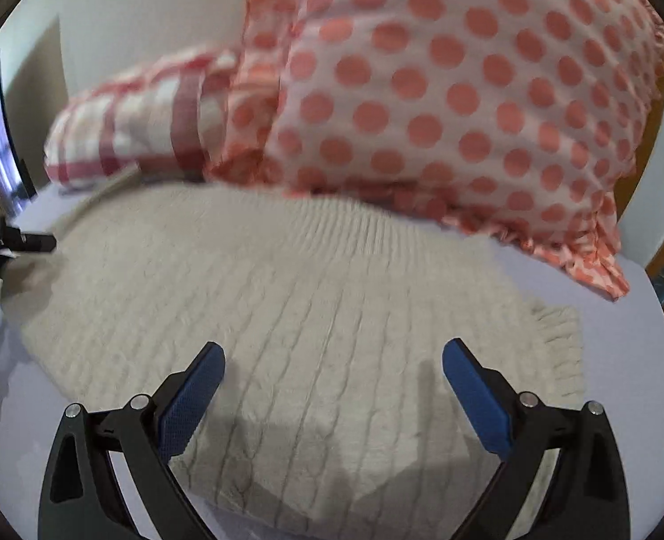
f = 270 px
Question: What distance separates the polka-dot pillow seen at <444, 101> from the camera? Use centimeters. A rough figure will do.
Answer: 17

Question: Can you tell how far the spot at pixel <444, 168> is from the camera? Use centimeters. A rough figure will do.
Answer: 20

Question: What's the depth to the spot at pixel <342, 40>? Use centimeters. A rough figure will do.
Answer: 16

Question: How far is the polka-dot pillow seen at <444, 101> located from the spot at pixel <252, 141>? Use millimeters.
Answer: 178

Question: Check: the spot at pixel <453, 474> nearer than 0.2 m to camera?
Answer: Yes.

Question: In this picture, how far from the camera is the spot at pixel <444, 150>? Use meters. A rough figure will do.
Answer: 0.19

